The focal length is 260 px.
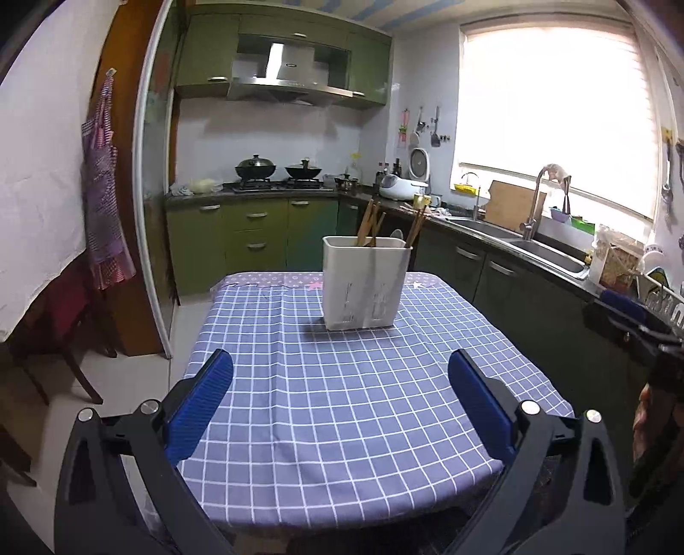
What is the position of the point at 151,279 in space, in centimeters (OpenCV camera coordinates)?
(-91.0, -0.2, 104.1)

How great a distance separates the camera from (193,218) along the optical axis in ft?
4.989

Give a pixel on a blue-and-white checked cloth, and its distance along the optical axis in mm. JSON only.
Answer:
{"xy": [342, 419], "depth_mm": 291}

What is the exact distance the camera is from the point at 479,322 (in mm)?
512

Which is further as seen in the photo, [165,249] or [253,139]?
[253,139]

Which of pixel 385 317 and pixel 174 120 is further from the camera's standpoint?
pixel 174 120

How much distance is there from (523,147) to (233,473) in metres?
1.791

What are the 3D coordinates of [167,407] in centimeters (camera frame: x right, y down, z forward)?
(-5.7, 4.2, 6.5)

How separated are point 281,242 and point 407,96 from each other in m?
1.633

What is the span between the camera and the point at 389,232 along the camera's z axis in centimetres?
146.2

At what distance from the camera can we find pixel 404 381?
0.359 meters

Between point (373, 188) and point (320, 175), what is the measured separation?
0.564 metres

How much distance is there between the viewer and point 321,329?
1.522ft

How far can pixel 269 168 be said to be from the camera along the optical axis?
178.4 centimetres

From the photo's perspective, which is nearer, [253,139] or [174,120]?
[174,120]

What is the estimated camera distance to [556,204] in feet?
3.355

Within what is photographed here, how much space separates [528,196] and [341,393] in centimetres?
144.8

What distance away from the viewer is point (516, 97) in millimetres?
1033
